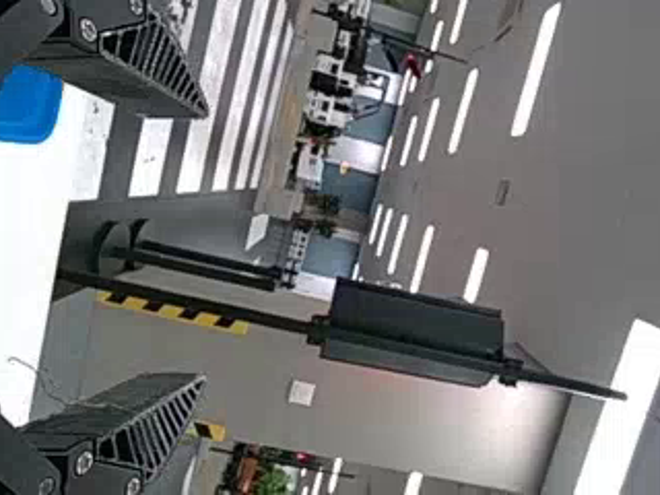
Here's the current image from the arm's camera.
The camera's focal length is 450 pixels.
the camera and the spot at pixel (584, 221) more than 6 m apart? Nope
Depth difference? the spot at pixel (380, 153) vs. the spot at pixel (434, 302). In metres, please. 6.6
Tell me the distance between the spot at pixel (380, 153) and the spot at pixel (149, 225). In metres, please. 6.2
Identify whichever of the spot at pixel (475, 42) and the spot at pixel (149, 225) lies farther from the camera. spot at pixel (475, 42)
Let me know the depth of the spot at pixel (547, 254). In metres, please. 3.0
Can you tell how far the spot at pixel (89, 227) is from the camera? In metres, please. 2.1
